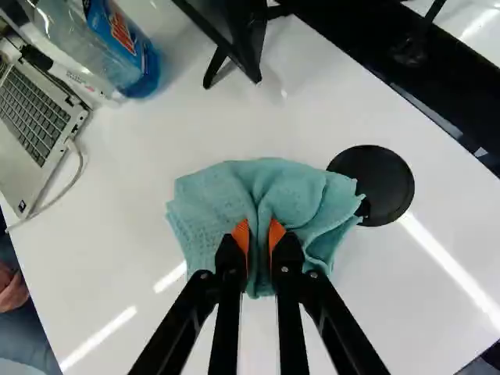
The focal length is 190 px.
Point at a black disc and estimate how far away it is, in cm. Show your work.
Position in the image: (377, 183)
Edge pixels: (355, 146), (397, 218)
Apparent span = sqrt((397 - 355)^2 + (218 - 146)^2) = 83 px
Real span ≈ 8.7 cm
Depth = focal length * real span / apparent span = 190 * 8.7 / 83 = 19.9 cm
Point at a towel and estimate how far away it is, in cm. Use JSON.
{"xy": [297, 186], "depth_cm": 16.2}
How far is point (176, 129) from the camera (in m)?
0.26
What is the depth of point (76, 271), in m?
0.27
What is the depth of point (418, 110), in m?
0.20
